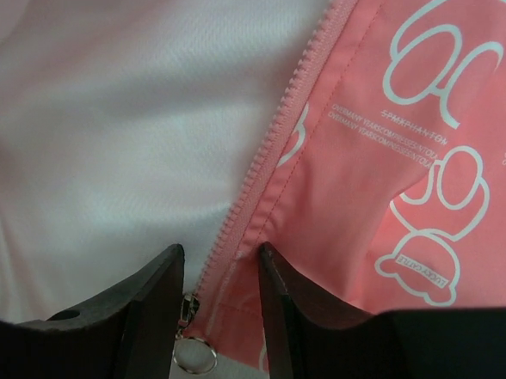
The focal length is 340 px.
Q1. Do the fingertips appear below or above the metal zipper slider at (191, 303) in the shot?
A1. above

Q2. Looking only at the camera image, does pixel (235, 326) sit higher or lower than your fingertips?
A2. lower

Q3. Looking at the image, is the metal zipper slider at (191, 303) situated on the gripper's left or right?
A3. left

